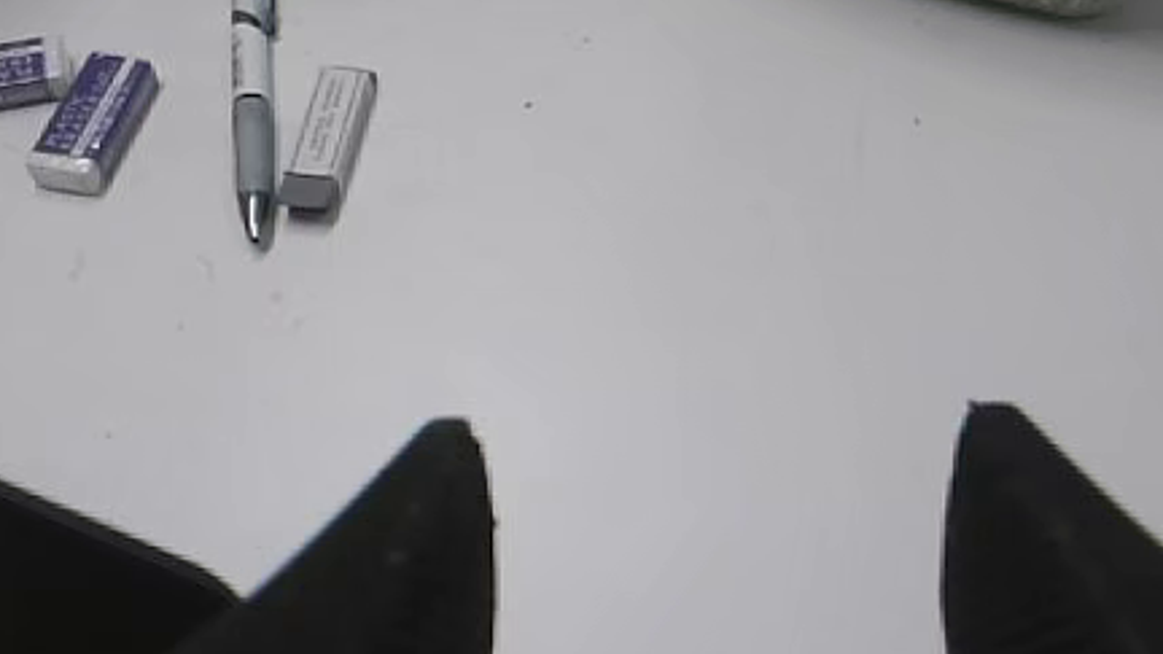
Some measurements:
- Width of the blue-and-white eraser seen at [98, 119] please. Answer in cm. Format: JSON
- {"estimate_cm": 2.3}
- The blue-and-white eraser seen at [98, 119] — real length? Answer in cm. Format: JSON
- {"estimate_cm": 4.7}
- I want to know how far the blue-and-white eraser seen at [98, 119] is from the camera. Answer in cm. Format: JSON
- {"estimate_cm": 40.0}
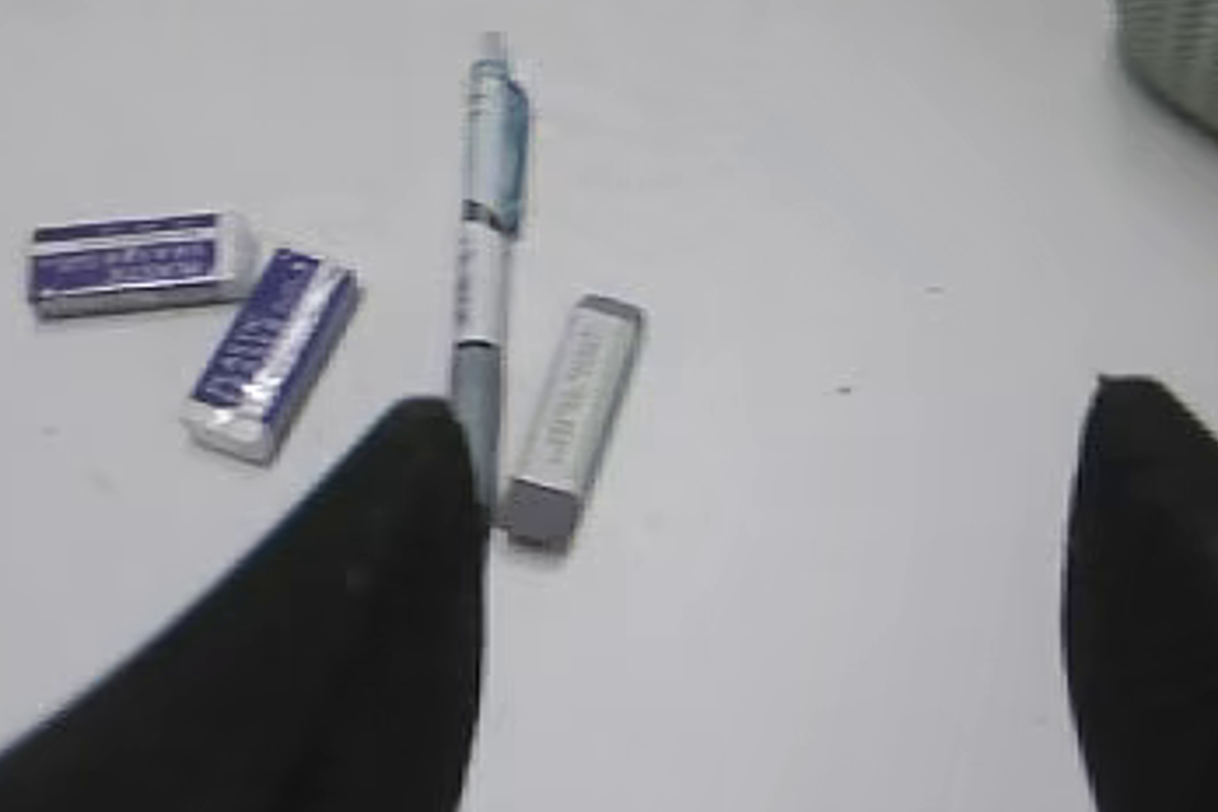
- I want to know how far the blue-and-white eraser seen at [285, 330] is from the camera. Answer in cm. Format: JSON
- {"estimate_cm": 38.8}
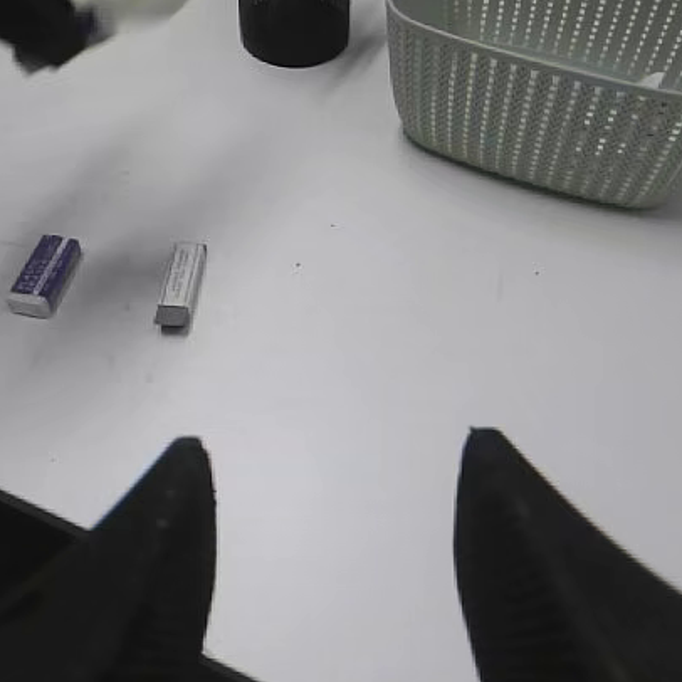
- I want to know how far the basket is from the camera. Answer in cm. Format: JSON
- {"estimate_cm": 40.8}
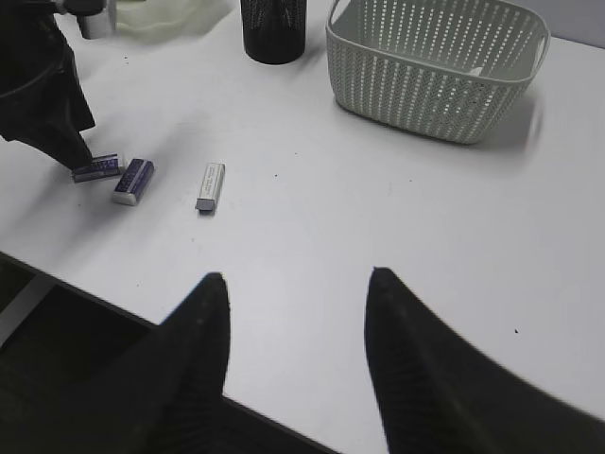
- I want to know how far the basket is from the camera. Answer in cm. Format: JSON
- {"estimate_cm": 40.8}
